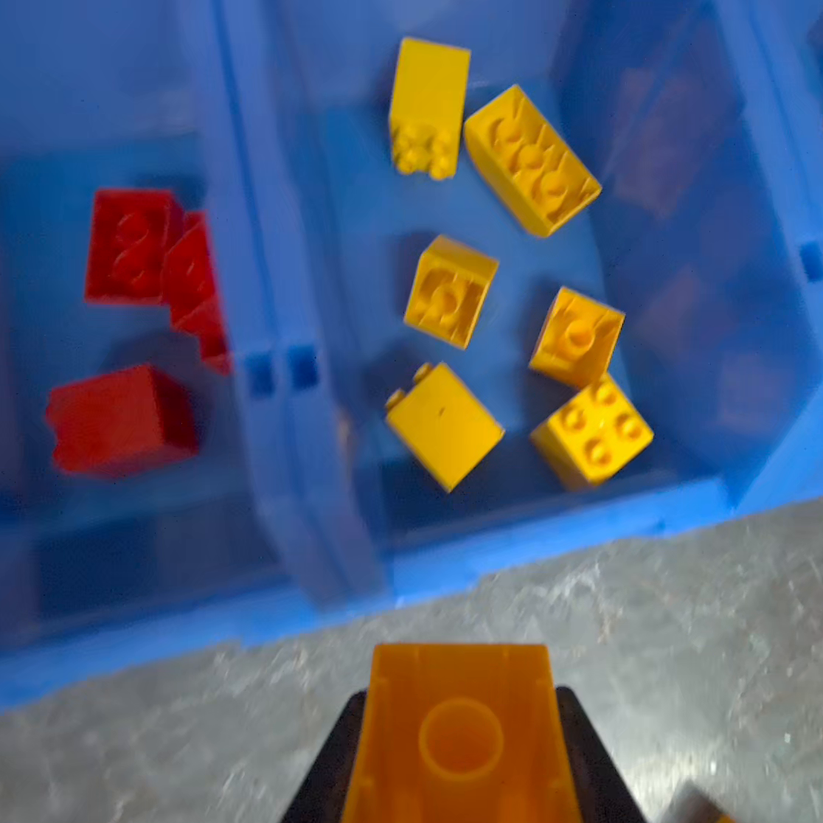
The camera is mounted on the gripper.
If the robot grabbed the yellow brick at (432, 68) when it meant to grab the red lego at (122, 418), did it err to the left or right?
Right.

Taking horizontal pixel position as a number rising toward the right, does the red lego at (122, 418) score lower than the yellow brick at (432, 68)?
Yes.

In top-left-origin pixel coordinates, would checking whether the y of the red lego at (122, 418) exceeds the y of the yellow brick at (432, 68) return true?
Yes.

